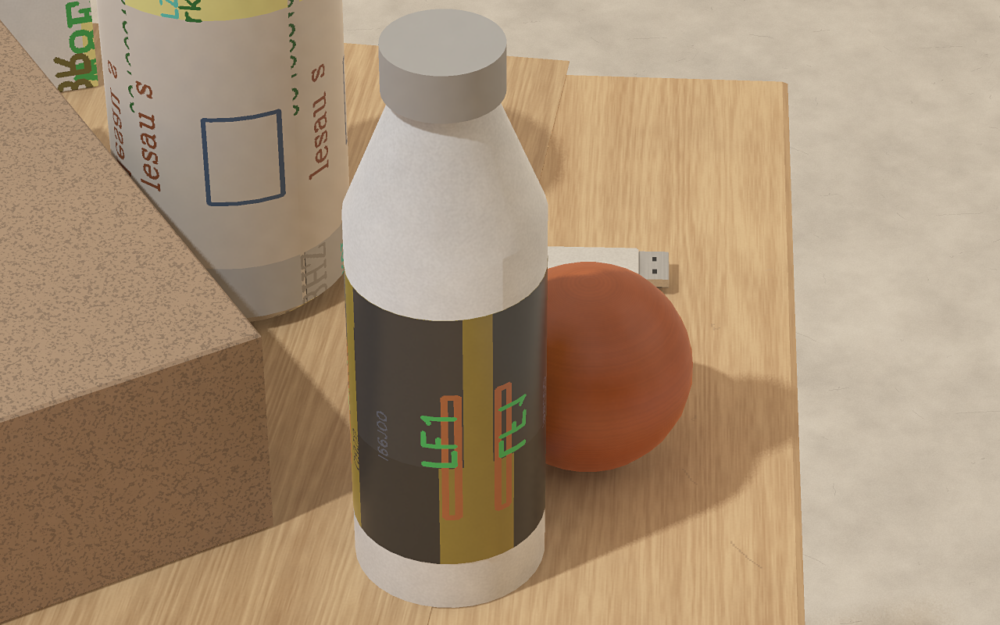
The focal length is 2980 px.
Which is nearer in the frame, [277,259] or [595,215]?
[277,259]

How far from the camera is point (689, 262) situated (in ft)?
2.927

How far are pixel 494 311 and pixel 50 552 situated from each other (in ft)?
0.446

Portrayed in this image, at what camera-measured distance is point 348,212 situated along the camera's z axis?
0.719 metres

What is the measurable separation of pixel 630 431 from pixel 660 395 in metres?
0.012

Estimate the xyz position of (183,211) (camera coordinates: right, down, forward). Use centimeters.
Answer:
(-8.9, -2.8, 83.9)

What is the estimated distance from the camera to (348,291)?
2.396 feet

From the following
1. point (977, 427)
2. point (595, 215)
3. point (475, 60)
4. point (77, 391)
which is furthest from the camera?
point (977, 427)

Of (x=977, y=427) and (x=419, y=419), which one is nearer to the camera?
(x=419, y=419)

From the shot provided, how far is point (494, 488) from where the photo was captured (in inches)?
29.50

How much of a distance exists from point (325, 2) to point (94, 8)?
1.571 metres

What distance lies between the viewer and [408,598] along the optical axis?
0.770m

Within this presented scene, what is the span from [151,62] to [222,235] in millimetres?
57

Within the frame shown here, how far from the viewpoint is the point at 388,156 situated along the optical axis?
0.704 metres

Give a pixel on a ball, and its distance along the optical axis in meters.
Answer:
[611,366], 0.777 meters

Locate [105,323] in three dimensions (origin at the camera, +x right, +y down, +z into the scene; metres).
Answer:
(-0.101, 0.003, 0.760)

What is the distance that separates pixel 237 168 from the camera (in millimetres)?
828

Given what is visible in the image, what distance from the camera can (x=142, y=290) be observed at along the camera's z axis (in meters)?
0.771
